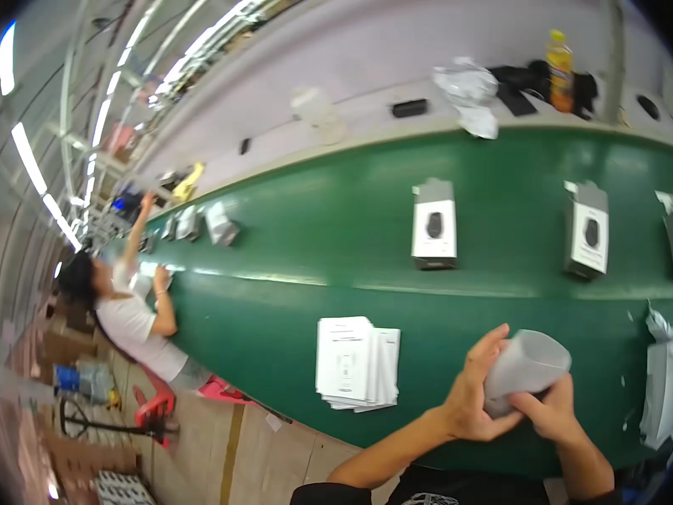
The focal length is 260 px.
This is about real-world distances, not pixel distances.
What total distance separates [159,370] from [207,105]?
1.27 metres

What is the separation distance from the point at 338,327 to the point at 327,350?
0.147ft

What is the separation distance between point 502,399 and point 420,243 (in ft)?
0.92

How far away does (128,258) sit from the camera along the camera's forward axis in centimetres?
124.8

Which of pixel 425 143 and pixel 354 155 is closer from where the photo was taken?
pixel 425 143

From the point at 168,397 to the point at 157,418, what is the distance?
356mm

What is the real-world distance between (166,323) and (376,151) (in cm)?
92.9

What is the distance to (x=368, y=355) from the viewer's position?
1.240 feet

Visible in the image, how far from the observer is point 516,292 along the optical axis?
1.217 feet

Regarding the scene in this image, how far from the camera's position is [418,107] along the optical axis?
1.977 feet

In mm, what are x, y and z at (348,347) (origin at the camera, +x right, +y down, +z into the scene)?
(19, 155, 405)

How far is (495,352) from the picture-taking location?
0.19 metres

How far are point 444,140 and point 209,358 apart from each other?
38.50 inches

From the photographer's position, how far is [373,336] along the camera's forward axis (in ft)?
1.30

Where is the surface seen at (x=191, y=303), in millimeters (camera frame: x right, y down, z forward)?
(-540, 184, 838)

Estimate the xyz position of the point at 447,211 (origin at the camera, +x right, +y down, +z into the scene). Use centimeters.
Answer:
(19.6, -7.3, 42.4)

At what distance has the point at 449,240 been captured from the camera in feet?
1.33

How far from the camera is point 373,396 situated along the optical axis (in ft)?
1.18

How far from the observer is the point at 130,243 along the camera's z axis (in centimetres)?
120.1
